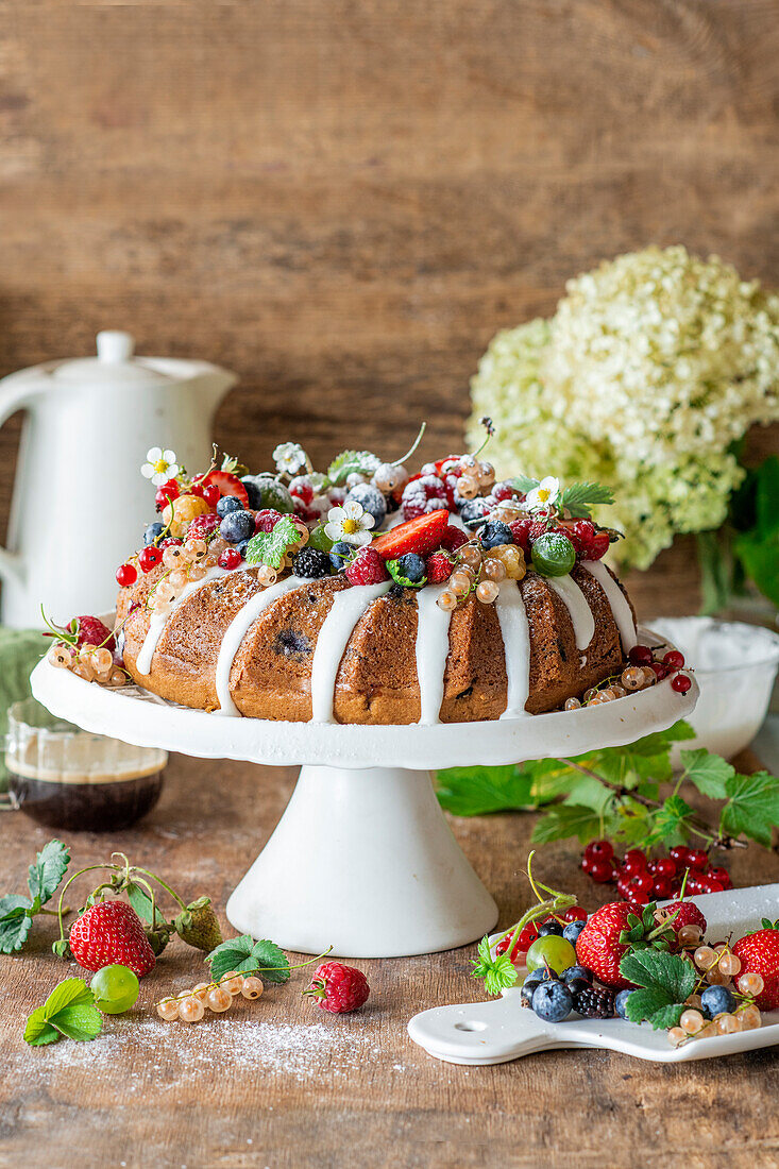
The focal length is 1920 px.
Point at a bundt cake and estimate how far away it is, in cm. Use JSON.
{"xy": [370, 594], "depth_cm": 81.5}
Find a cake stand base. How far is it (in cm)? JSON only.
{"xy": [362, 869], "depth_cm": 87.5}
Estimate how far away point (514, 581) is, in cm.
83.6
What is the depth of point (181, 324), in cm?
125.0
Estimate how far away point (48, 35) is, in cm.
121.3
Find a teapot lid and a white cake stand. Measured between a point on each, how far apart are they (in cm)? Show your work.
Teapot lid: pixel (112, 363), depth ≈ 113.4 cm
White cake stand: pixel (358, 808), depth ≈ 88.0 cm
Offset in the image plane ≈ 27.7 cm
Depth offset = 113.4 - 88.0 = 25.4 cm
Straight-line distance = √(offset in the image plane² + depth offset²) = √(27.7² + 25.4²) = 37.6 cm
